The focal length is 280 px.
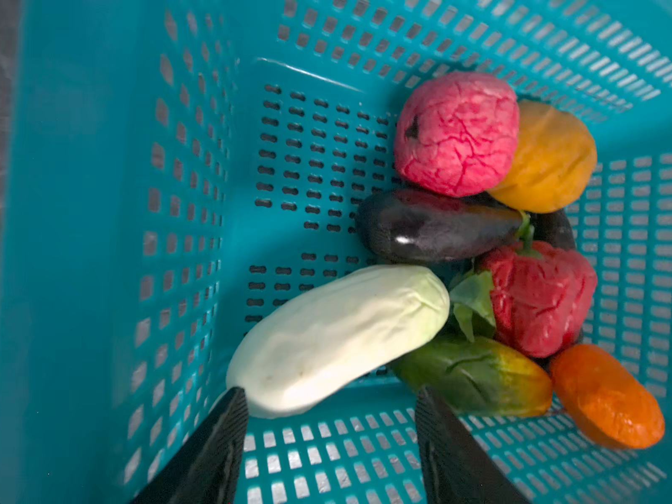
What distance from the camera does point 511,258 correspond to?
0.192 m

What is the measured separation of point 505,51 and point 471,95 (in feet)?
0.120

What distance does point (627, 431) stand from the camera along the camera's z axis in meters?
0.160

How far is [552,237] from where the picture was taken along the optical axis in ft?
0.667

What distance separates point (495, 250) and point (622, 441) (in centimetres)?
11.5

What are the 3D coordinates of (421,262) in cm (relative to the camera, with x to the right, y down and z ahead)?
(5.1, 0.6, 17.1)

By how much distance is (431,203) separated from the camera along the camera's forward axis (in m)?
0.170

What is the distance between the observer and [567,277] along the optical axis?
18.0 centimetres

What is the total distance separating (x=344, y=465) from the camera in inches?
5.89

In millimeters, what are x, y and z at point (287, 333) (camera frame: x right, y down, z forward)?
(-23, 36, 134)

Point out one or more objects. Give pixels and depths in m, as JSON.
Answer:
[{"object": "white-green cabbage", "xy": [340, 340], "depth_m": 0.135}]

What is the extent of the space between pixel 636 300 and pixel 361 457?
0.232m

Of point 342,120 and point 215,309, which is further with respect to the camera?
point 342,120

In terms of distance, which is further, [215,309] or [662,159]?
[662,159]

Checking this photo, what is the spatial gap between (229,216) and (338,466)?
0.463ft

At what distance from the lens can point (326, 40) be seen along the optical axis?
160 mm

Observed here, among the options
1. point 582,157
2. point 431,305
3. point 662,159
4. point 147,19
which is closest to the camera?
point 147,19

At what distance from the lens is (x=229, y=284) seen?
171 mm
